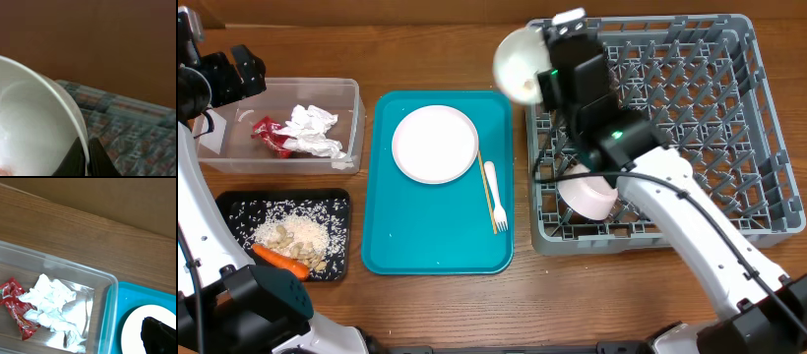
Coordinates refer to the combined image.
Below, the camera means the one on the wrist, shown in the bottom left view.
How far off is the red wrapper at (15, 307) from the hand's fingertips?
About 26.6 centimetres from the red wrapper at (15, 307).
